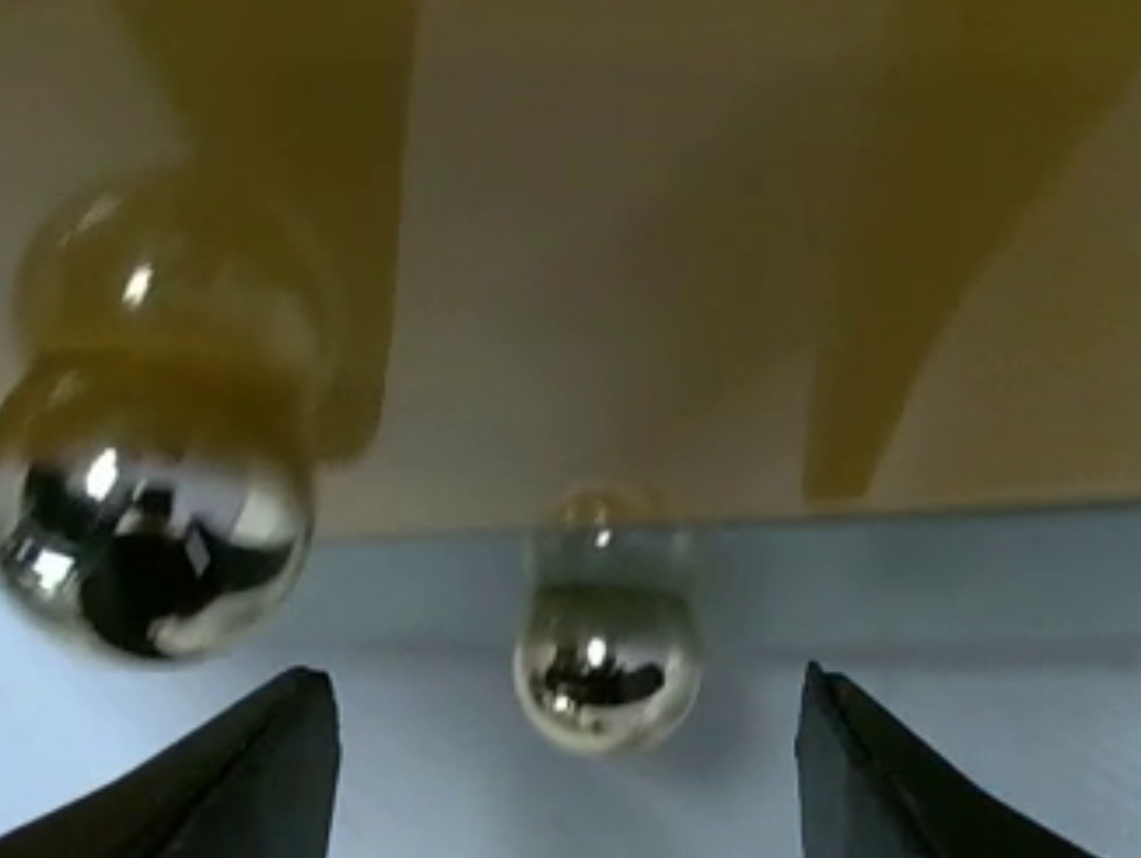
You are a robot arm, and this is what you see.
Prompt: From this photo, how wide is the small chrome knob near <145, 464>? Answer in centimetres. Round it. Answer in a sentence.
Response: I'd say 2 cm.

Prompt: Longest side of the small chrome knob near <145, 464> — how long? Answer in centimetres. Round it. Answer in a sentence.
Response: My estimate is 3 cm.

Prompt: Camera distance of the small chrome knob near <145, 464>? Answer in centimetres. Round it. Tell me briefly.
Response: 9 cm.

